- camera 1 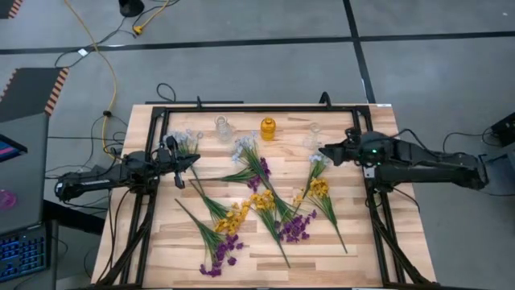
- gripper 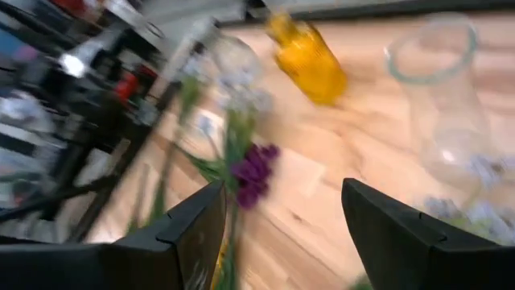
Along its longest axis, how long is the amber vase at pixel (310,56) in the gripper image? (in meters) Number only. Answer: 0.135
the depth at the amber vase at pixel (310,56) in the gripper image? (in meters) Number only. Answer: 0.312
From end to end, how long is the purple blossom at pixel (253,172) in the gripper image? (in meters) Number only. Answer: 0.093
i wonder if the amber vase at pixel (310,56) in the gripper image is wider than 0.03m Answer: yes
